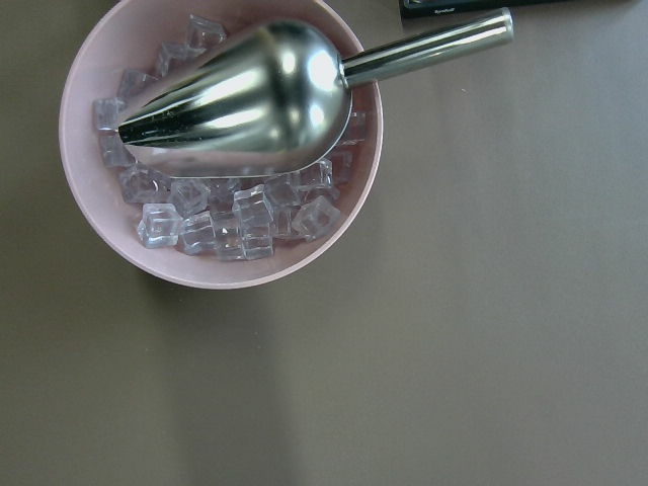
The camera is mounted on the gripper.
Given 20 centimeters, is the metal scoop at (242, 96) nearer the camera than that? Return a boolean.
false
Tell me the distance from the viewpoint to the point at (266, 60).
around 27.0 centimeters
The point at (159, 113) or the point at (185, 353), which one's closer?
the point at (159, 113)
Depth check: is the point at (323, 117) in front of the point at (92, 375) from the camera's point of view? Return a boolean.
true
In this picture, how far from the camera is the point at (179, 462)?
around 38.0 centimeters
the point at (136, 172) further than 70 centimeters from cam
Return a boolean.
false
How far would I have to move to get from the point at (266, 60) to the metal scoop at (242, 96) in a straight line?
around 2.5 centimeters
